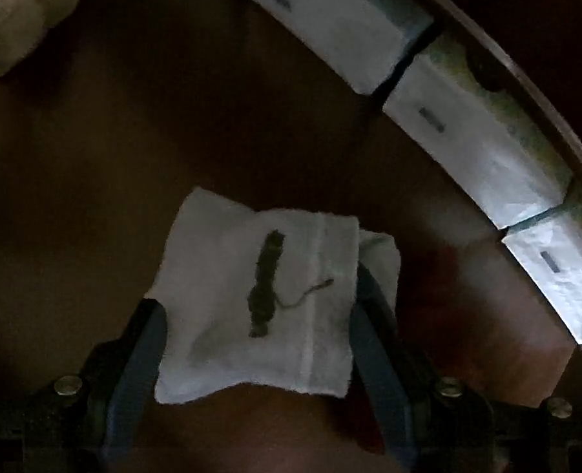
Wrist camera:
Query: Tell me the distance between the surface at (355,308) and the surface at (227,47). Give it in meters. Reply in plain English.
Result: The segment joining the surface at (355,308) and the surface at (227,47) has a length of 0.140 m.
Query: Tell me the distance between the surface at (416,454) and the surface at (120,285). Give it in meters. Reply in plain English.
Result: The segment joining the surface at (416,454) and the surface at (120,285) has a length of 0.122 m.
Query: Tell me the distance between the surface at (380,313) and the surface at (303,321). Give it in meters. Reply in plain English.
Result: The segment joining the surface at (380,313) and the surface at (303,321) has a length of 0.023 m.
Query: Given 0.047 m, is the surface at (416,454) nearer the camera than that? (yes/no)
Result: no
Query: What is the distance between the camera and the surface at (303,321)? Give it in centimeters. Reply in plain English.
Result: Looking through the camera, the surface at (303,321) is about 11.5 cm away.
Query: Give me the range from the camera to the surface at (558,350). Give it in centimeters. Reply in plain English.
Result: The surface at (558,350) lies at roughly 18.0 cm from the camera.
